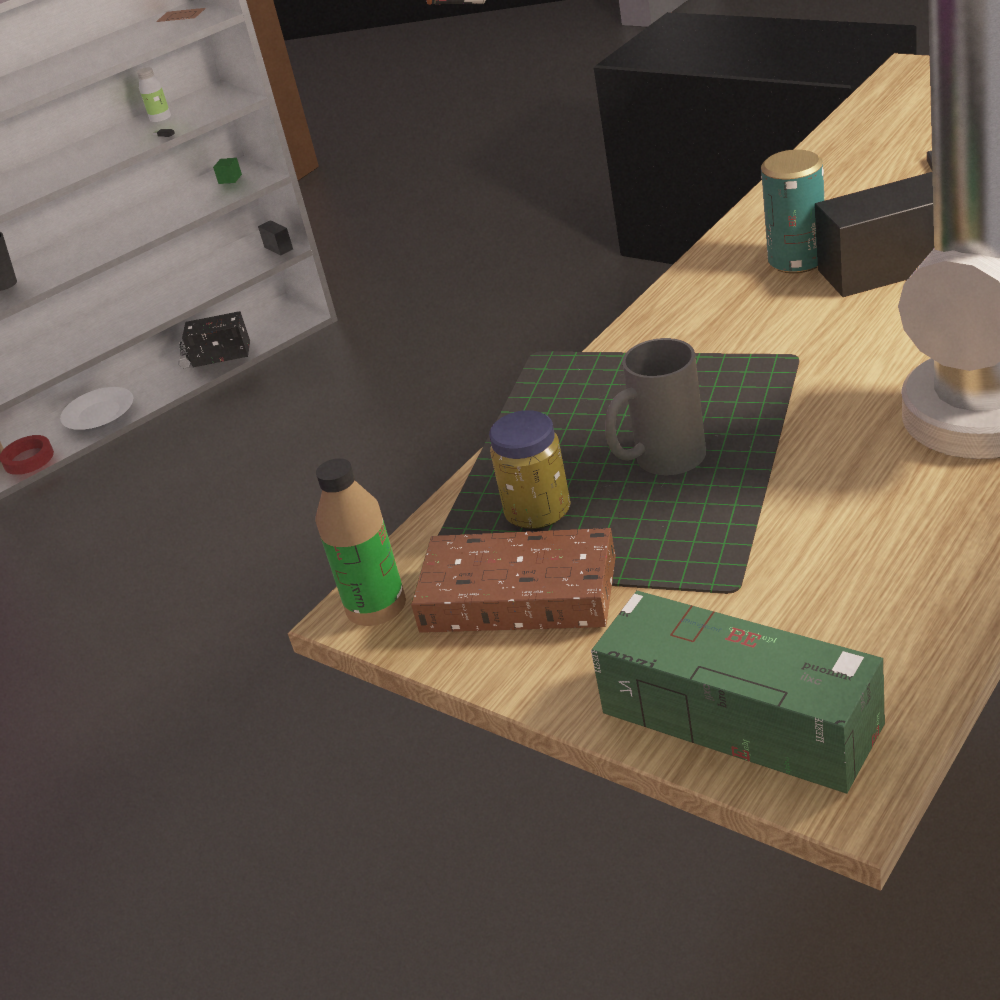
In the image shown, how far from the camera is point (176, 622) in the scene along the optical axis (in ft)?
7.817

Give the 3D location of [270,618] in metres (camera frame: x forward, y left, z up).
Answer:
(2.346, 0.379, -0.196)

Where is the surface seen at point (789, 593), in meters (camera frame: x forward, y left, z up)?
(1.181, -0.241, -0.078)

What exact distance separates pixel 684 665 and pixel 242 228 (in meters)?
2.293

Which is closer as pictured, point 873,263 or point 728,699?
point 728,699

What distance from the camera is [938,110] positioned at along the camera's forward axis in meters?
1.134

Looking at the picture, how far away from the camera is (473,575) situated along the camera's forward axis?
1.216m

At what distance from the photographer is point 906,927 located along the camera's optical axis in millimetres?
1679

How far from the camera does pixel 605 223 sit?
3.254 meters

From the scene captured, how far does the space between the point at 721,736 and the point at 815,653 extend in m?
0.093

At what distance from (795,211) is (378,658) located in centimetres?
70.1

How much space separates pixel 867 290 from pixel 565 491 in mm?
466

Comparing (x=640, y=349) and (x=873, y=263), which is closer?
(x=640, y=349)

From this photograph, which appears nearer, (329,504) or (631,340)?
(329,504)

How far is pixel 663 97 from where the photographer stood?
110.36 inches

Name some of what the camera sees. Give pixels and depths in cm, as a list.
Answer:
- box (875,234): 149.7 cm
- jar (529,469): 125.8 cm

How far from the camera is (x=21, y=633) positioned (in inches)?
95.88

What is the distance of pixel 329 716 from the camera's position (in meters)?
2.138
